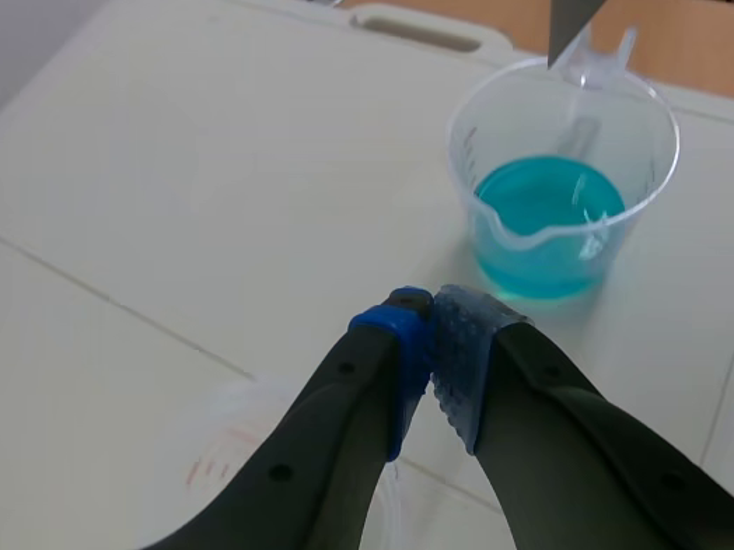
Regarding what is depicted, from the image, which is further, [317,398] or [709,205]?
[709,205]

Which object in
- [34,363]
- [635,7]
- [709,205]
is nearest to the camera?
[709,205]

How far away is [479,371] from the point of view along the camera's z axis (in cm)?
9.2

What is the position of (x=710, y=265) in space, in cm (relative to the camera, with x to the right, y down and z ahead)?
(17.6, -0.5, 27.6)

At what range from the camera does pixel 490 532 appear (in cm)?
24.1

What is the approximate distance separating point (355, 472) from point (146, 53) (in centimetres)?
46.9

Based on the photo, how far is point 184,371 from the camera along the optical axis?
0.313 metres

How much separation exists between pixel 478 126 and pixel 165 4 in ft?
1.149

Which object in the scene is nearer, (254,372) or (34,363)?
(254,372)

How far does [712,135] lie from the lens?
0.311m

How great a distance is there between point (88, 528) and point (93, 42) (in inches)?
15.43

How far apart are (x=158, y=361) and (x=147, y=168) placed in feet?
0.491

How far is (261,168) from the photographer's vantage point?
373 mm

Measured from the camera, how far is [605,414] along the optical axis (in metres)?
0.067

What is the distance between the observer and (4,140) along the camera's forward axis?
43.9 cm

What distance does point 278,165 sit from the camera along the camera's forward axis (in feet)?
1.219

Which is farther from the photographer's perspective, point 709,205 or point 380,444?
point 709,205

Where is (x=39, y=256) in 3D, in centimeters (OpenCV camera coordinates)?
(-22.0, -1.2, 37.5)

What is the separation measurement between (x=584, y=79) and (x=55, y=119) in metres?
0.392

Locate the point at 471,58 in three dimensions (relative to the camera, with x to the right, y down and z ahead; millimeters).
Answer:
(72, -150, 381)

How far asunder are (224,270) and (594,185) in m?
0.217

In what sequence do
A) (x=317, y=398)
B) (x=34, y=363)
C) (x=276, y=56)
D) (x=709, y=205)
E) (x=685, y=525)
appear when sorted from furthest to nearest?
(x=276, y=56) → (x=34, y=363) → (x=709, y=205) → (x=317, y=398) → (x=685, y=525)

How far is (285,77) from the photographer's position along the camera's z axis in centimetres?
41.0
